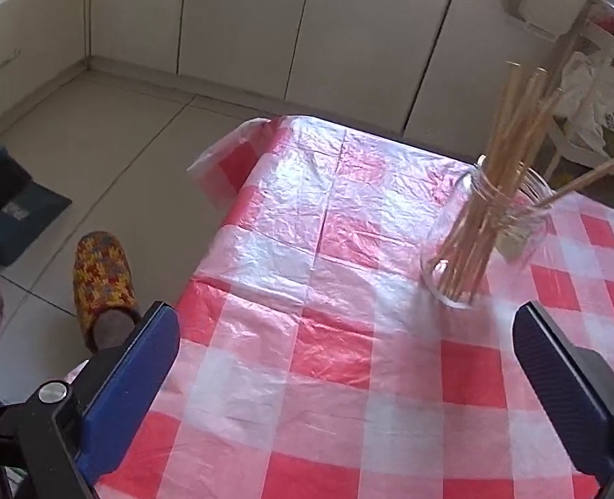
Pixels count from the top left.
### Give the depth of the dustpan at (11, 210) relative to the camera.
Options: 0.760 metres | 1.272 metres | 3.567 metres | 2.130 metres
0.760 metres

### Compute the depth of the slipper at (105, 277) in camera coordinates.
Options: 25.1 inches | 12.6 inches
25.1 inches

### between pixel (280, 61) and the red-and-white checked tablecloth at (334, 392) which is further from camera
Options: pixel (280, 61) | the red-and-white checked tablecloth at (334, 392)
pixel (280, 61)

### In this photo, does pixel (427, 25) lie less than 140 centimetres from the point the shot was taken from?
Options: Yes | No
Yes

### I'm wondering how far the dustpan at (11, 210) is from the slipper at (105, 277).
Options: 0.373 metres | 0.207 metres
0.373 metres

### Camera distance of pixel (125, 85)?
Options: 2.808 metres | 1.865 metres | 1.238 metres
1.238 metres

